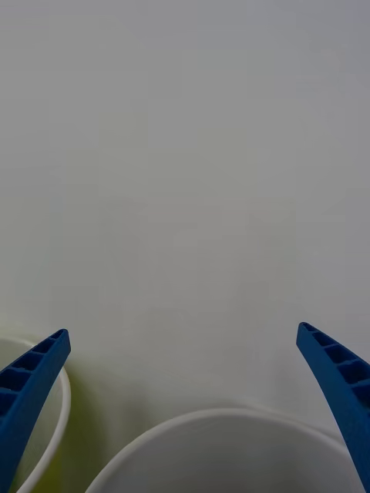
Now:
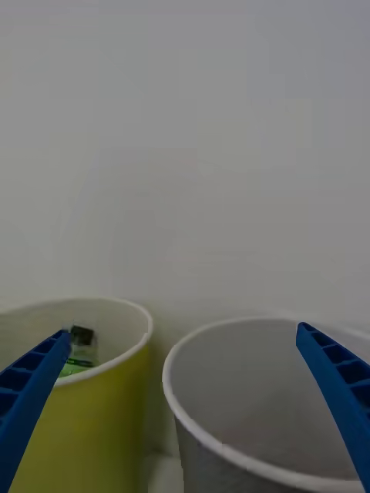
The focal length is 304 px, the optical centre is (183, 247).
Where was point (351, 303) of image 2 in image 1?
out of view
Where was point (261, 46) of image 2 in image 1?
out of view
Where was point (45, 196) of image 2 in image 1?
out of view
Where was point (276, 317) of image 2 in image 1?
[253, 420]
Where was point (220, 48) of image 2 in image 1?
out of view
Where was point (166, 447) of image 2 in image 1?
out of view
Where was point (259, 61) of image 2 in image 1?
out of view
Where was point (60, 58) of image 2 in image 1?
out of view
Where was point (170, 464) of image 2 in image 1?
out of view
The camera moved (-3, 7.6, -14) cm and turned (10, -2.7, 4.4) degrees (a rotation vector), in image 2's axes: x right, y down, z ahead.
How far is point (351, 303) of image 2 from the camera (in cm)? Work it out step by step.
Match in image 1: out of view, so can't triangulate
Depth ≈ 29.9 cm
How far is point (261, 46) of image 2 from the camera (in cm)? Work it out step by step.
Match in image 1: out of view, so can't triangulate
Depth ≈ 29.1 cm
